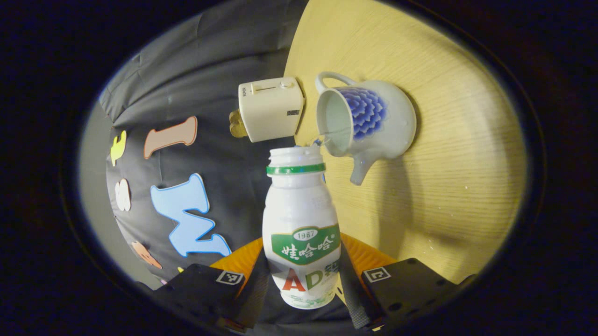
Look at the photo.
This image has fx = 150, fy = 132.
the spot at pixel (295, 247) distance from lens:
0.079 metres
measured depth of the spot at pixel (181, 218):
0.440 metres
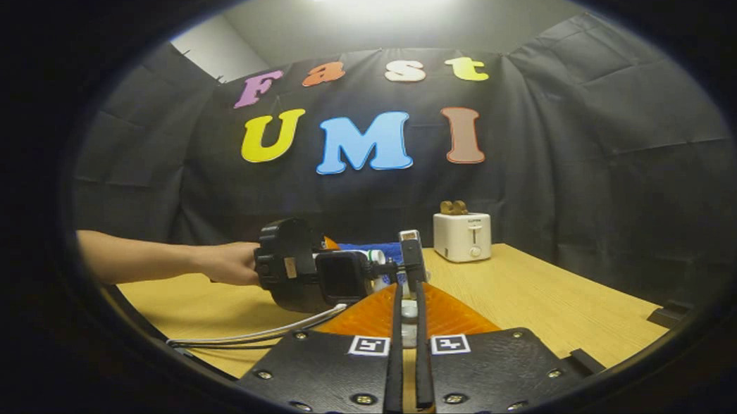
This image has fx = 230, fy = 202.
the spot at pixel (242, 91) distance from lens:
0.992 metres
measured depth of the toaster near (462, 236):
0.534 metres
